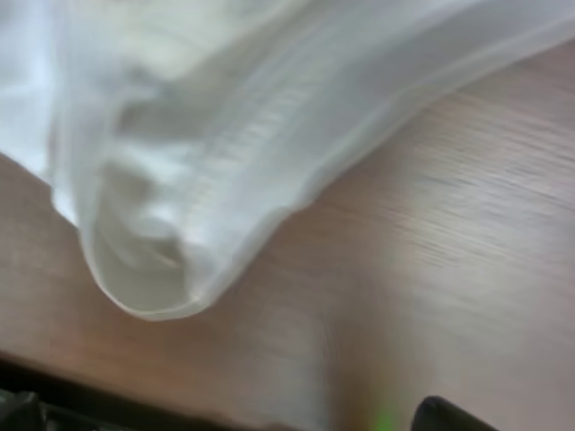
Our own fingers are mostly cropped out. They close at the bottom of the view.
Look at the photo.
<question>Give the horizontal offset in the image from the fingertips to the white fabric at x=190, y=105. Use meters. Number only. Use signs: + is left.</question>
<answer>+0.013</answer>
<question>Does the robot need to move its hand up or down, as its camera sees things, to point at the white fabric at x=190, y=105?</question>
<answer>up</answer>
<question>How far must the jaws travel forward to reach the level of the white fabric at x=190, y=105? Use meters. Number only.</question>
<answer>0.092</answer>
